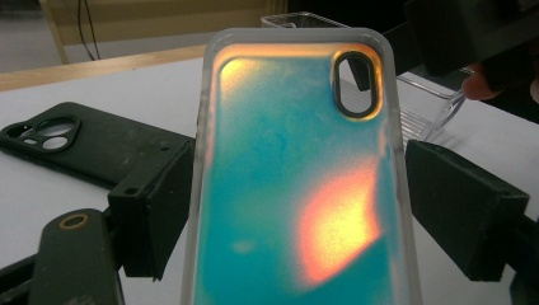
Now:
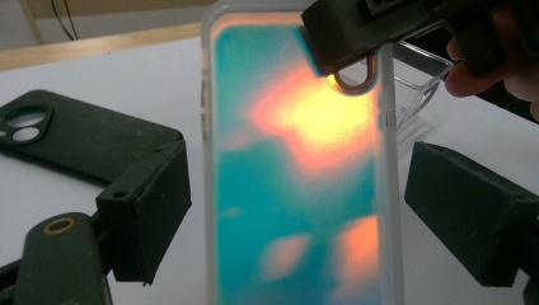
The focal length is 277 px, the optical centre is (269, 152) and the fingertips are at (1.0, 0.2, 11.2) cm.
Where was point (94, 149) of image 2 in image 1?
[120, 157]
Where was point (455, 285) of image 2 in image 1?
out of view
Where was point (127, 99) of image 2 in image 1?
[151, 111]
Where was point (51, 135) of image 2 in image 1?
[78, 144]
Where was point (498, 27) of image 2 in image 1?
out of view
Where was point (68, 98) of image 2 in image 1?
[95, 110]
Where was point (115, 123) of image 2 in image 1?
[140, 134]
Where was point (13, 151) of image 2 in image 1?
[41, 159]
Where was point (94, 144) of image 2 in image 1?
[120, 153]
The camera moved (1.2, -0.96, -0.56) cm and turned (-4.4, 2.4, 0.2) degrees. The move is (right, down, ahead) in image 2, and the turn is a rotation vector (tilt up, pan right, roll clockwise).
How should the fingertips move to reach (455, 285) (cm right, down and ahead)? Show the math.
Match in image 1: out of view, so can't triangulate
Depth by eye ~ 19.6 cm
Right of the camera ~ 13.3 cm
Down from the camera ~ 9.5 cm
From the fingertips = (right, down, depth) - fingertips = (13.3, 9.5, 19.6) - (1.0, 0.2, 11.2) = (12.3, 9.3, 8.4) cm
Would the fingertips close on that exact spot? no
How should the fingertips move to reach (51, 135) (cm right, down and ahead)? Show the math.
Match in image 1: (78, 144)
Lens distortion: small
Without the rotation = (78, 144) rotated by (4.4, -2.4, -0.2) degrees = (59, 123)
Disparity in y = 123 - 135 = -12 px
Pixels from centre = 123 - 152 = -29 px
Depth = (focal length * move down - pixels from centre * move ahead) / disparity = (277 * (-0.96) - (-29) * (-0.56)) / (-12) = (-265.92 - 16.24) / (-12) = -282.16 / (-12) = 23.5 cm
Right of the camera ~ -18.7 cm
Down from the camera ~ -1.5 cm
From the fingertips = (right, down, depth) - fingertips = (-18.7, -1.5, 23.5) - (1.0, 0.2, 11.2) = (-19.7, -1.7, 12.3) cm
Would the fingertips close on that exact spot? no
